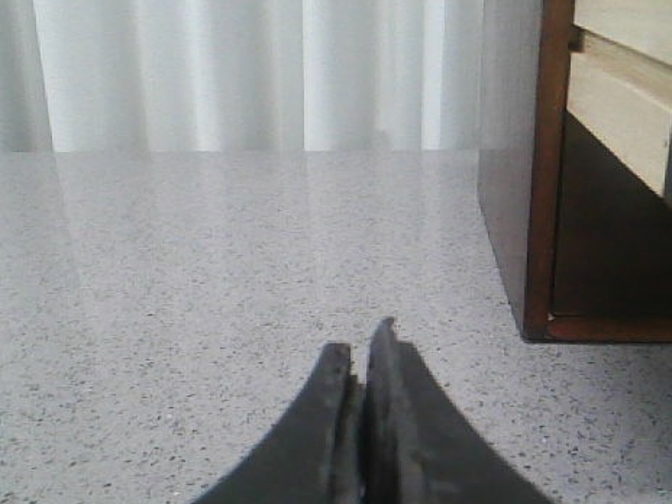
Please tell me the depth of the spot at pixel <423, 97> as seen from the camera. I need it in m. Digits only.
0.738

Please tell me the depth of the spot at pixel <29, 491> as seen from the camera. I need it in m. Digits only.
0.263

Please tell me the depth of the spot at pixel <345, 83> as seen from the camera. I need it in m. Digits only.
0.739

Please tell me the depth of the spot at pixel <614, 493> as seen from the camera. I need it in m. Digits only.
0.245

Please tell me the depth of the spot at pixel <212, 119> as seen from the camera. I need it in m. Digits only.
0.765

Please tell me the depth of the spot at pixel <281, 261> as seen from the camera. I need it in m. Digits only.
0.464

